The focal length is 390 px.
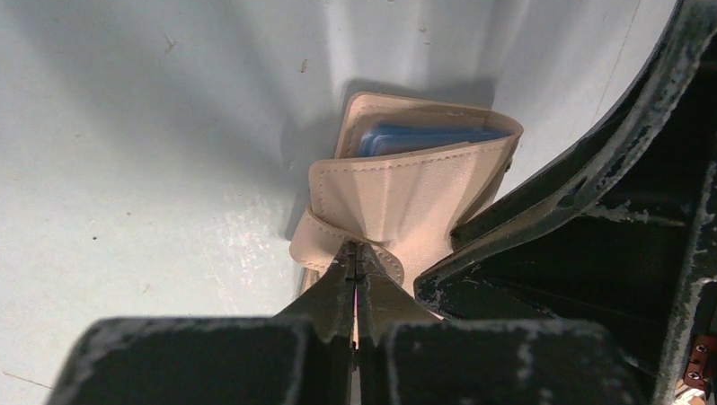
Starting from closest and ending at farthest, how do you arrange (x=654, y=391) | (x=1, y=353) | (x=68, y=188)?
(x=654, y=391)
(x=68, y=188)
(x=1, y=353)

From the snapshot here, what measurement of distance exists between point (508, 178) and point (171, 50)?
14.8 centimetres

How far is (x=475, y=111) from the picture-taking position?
0.149 m

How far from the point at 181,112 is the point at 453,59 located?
90mm

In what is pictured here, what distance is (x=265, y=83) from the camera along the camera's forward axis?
11.4cm

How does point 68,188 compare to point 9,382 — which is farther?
point 9,382

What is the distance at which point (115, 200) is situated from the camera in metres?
0.117

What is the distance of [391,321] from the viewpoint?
0.255 ft

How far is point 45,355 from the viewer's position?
0.139 m

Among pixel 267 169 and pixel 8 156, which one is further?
pixel 267 169

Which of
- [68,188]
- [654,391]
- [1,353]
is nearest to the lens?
[654,391]

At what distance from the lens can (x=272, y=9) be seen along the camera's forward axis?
0.103 m

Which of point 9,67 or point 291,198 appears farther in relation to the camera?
point 291,198

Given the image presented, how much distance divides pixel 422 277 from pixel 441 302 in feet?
0.035

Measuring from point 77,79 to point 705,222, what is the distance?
14.0cm

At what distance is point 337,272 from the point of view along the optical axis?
112 mm

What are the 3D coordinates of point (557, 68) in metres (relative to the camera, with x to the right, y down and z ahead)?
(0.081, -0.054, 0.155)

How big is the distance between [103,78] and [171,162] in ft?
0.093

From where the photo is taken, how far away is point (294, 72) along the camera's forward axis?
115mm

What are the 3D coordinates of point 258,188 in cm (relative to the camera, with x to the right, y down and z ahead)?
(-3.4, -0.5, 13.3)

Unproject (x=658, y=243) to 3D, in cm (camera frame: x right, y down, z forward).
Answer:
(6.5, 0.9, 8.3)

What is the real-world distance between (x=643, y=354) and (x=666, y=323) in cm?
1.0

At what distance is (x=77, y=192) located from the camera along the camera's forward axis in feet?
0.364
